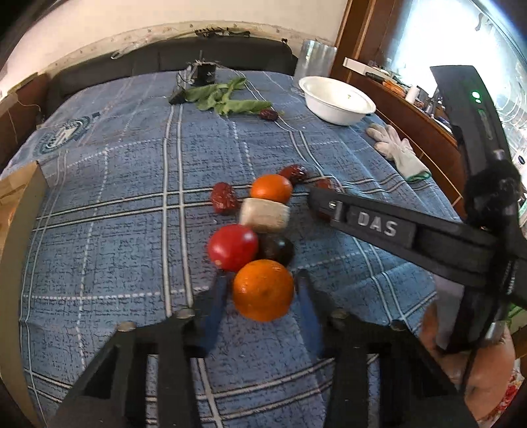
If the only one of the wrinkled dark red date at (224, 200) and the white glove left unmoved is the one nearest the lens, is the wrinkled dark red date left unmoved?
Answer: Yes.
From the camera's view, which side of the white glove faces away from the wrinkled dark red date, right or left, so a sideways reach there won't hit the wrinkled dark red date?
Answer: Right.
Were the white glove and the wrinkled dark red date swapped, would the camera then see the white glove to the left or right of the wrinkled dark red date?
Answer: Left.
